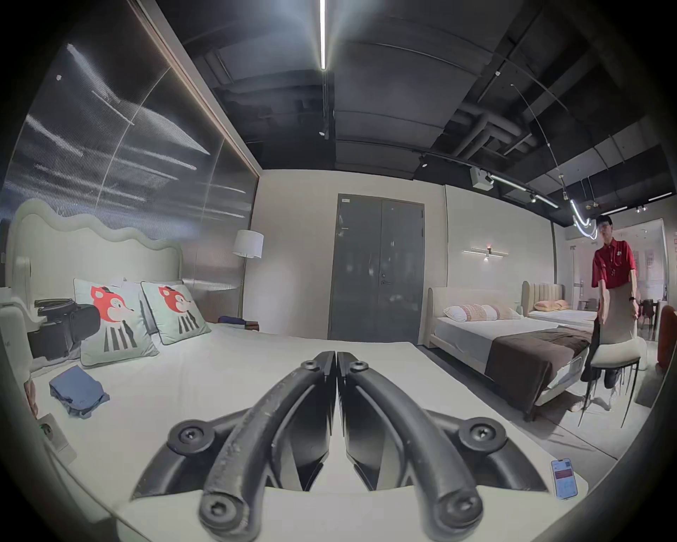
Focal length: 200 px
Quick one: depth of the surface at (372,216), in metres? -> roughly 3.032 m
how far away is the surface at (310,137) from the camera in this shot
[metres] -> roughly 3.053 m
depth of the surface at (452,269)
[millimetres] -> roughly 2967 mm
